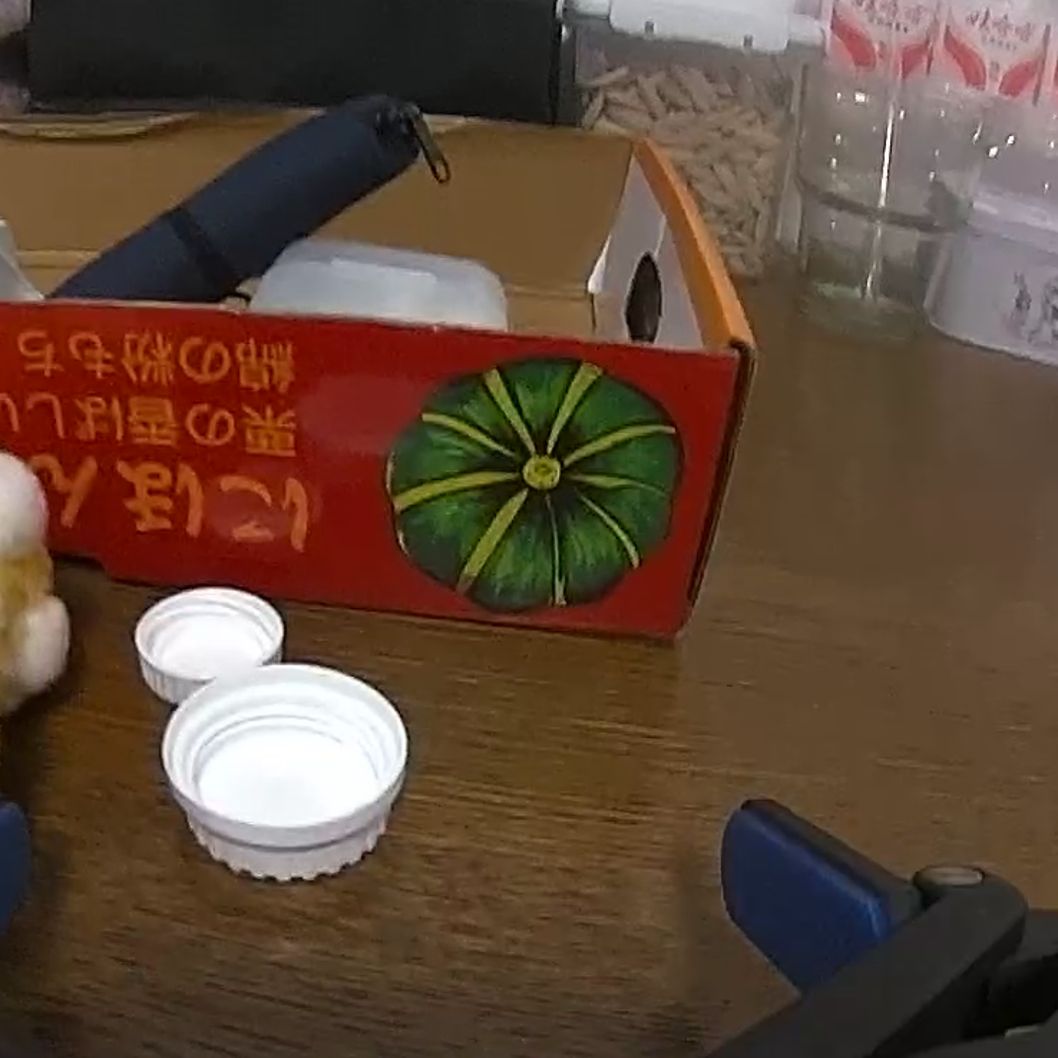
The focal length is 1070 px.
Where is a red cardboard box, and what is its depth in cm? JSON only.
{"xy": [539, 472], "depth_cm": 21.4}
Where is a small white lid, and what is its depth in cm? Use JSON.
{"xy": [205, 634], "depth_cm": 22.2}
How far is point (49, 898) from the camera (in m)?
0.171
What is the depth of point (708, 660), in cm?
23.2
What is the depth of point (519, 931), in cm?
17.0
